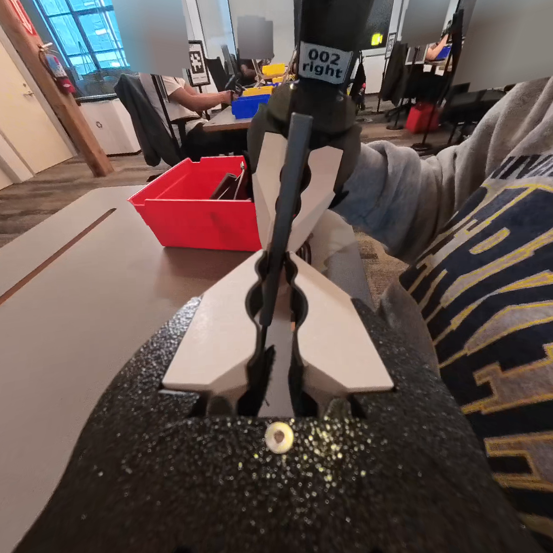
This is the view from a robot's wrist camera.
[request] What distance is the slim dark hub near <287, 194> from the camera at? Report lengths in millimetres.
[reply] 116 mm
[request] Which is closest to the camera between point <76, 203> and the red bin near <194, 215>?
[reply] the red bin near <194, 215>
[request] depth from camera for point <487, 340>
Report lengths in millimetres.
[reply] 167 mm
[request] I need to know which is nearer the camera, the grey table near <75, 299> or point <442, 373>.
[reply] point <442, 373>
